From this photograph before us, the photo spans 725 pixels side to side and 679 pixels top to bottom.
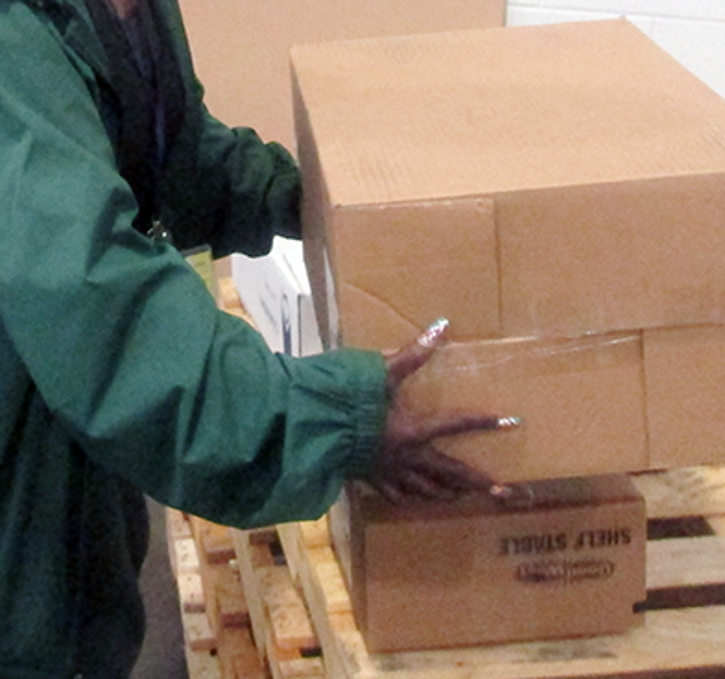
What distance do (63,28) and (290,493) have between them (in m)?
0.46

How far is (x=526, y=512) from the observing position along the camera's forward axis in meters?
1.36

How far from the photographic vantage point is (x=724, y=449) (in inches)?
50.9

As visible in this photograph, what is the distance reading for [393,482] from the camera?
4.18 feet

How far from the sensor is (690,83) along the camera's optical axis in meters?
1.50

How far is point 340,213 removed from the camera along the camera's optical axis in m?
1.20

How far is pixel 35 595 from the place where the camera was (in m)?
1.50

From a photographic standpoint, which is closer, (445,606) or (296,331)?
(445,606)

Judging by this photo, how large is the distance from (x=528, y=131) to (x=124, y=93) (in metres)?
0.40

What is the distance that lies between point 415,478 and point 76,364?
0.30 meters

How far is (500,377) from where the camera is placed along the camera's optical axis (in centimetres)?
125

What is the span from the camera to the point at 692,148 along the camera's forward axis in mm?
1275

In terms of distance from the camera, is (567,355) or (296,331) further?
(296,331)

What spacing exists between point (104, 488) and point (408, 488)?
44 centimetres

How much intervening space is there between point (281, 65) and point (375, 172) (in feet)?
5.89

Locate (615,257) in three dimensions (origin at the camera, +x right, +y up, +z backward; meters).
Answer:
(0.21, 0.07, -1.23)

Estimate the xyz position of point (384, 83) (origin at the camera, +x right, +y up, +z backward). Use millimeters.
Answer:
(23, 269, -1557)

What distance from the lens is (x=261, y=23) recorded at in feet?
9.93

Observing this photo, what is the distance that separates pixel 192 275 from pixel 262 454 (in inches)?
6.6

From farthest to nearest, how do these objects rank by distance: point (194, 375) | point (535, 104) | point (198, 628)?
point (198, 628)
point (535, 104)
point (194, 375)

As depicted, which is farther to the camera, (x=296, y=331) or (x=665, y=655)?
(x=296, y=331)

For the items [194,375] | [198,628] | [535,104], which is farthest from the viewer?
[198,628]

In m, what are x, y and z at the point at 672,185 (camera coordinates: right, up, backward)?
(0.26, 0.13, -1.21)
